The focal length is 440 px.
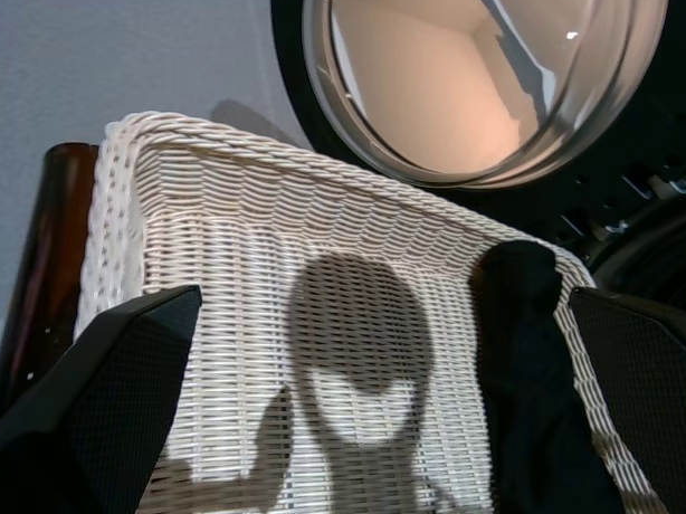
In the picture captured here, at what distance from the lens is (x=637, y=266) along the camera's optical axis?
1.348ft

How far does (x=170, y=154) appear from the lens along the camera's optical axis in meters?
0.235

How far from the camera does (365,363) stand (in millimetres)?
303

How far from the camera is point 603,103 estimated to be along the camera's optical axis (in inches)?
13.32

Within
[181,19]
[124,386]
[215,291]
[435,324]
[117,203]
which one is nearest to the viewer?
[124,386]

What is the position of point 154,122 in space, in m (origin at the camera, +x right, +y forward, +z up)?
(-0.096, 0.221, 0.069)

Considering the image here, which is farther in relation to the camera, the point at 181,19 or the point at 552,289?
the point at 181,19

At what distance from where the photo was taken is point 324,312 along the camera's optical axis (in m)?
0.301

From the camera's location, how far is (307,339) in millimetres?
284

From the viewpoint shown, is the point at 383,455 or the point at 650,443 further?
the point at 383,455

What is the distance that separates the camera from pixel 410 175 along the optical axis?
0.421 metres

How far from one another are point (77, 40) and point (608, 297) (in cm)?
83.4

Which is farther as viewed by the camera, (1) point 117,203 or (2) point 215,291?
(2) point 215,291

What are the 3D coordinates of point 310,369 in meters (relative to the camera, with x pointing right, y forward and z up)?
(-0.021, 0.277, -0.071)

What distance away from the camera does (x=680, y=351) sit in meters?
0.075

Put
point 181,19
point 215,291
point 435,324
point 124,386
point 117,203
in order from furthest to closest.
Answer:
point 181,19 > point 435,324 > point 215,291 > point 117,203 > point 124,386

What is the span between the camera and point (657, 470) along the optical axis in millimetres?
79

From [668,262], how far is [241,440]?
388mm

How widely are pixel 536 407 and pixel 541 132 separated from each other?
8.70 inches

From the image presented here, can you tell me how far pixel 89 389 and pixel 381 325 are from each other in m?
0.271

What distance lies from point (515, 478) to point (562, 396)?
0.244ft

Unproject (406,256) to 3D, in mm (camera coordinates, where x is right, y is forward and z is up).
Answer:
(52, 364, 0)

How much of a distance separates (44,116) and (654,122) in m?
0.718
